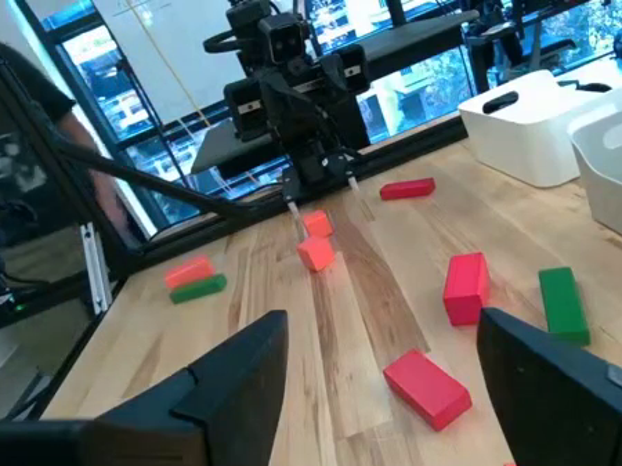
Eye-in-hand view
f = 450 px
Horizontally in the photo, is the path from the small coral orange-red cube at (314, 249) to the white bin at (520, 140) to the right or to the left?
right
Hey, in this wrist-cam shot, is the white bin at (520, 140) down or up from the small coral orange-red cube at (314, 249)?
up
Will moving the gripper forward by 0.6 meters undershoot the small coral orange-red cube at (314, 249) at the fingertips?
no
